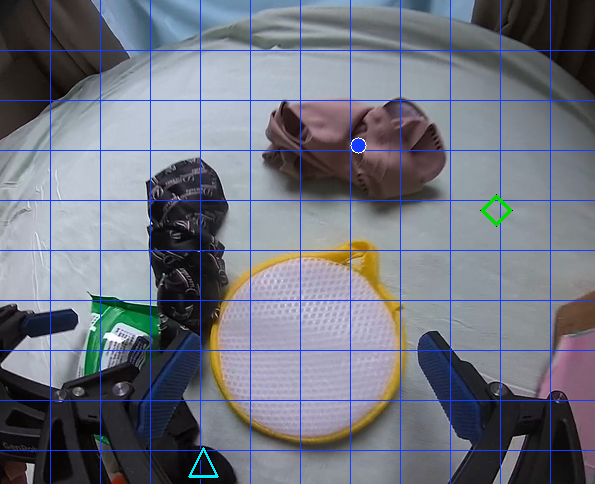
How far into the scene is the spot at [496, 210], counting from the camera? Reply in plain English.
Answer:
Judging by eye, the spot at [496, 210] is 14.8 cm from the camera.
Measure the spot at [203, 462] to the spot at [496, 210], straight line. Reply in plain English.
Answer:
The segment joining the spot at [203, 462] and the spot at [496, 210] has a length of 26.2 cm.
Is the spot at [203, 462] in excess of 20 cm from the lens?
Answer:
no
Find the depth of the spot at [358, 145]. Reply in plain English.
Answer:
The camera sees the spot at [358, 145] at a depth of 15.5 cm.
